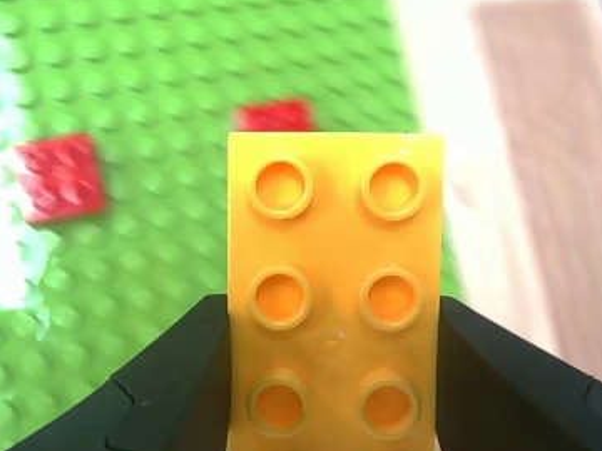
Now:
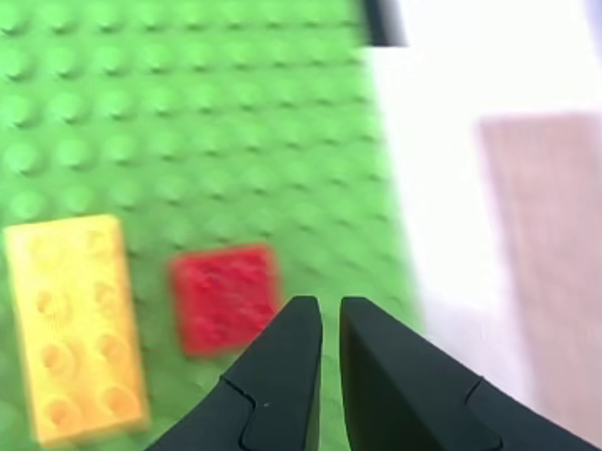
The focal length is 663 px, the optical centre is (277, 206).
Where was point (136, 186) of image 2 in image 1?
[207, 62]
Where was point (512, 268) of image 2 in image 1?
[507, 120]
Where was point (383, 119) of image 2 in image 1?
[395, 6]
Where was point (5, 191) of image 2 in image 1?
[115, 68]
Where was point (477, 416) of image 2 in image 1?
on the gripper
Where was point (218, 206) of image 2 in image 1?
[268, 76]
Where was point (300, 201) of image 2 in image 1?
[331, 71]
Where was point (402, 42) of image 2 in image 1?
out of view
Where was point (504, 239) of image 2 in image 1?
[499, 98]
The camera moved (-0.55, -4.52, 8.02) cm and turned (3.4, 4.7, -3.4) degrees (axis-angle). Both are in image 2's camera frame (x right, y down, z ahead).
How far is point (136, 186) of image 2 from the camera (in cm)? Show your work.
In image 1: (207, 62)
Lens distortion: small
With the camera's turn undone = (207, 62) rotated by (-3.4, -4.7, 3.4) degrees = (160, 96)
Shift in y = 96 − 186 = -90 px
Pixels from centre = 96 − 206 = -110 px
Depth = (focal length × move down − pixels from centre × move ahead) ÷ shift = (663 × (-4.52) − (-110) × 8.02) ÷ (-90) = (-2996.76 − (-882.2)) ÷ (-90) = -2114.56 ÷ (-90) = 23.5 cm
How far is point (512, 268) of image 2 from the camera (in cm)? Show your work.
In image 1: (507, 120)
Lens distortion: small
With the camera's turn undone = (507, 120) rotated by (-3.4, -4.7, 3.4) degrees = (450, 173)
Shift in y = 173 − 268 = -95 px
Pixels from centre = 173 − 206 = -33 px
Depth = (focal length × move down − pixels from centre × move ahead) ÷ shift = (663 × (-4.52) − (-33) × 8.02) ÷ (-95) = (-2996.76 − (-264.66)) ÷ (-95) = -2732.1 ÷ (-95) = 28.8 cm
